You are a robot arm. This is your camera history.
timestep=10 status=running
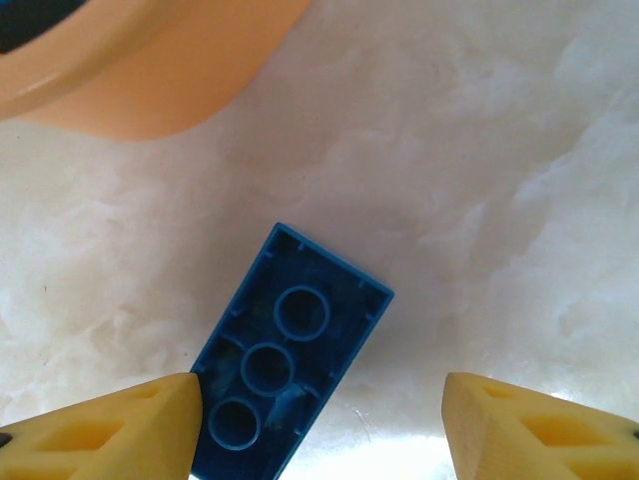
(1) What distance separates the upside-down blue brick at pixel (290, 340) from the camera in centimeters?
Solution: ~9.3 cm
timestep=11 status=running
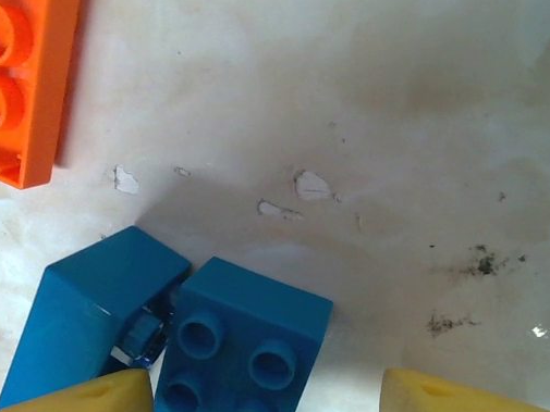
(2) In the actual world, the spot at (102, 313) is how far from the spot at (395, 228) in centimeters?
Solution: ~6.3 cm
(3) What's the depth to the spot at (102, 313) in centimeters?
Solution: ~7.9 cm
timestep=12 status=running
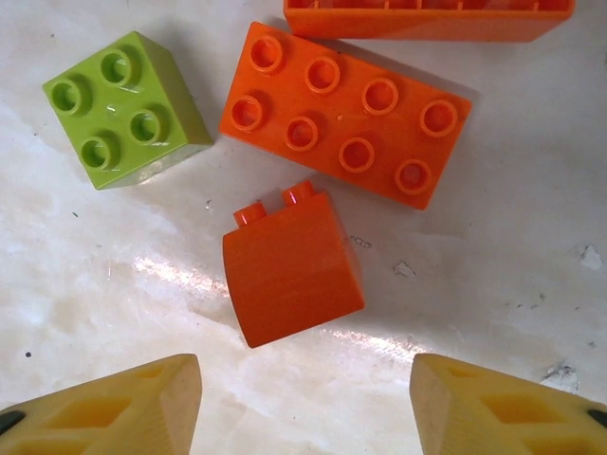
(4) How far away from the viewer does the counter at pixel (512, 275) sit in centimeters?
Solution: ~11.5 cm
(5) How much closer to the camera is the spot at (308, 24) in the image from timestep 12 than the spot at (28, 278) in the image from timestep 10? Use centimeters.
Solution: 3.0 cm
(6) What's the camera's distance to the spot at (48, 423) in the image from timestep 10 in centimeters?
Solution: ~6.7 cm
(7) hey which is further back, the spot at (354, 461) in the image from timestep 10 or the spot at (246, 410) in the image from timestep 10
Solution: the spot at (354, 461) in the image from timestep 10
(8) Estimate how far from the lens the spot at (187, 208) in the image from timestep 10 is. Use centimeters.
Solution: ~11.6 cm
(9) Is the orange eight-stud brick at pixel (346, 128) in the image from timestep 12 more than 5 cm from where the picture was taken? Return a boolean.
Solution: true
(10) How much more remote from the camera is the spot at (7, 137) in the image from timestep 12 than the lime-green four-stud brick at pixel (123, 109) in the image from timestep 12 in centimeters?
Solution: ~2.7 cm
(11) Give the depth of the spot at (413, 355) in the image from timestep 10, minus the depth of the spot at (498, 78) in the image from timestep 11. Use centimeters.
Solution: 2.7 cm
